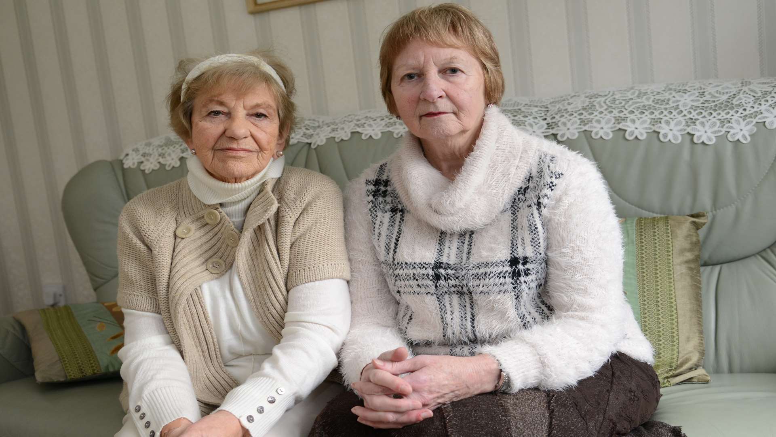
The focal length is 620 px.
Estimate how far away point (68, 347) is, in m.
1.75
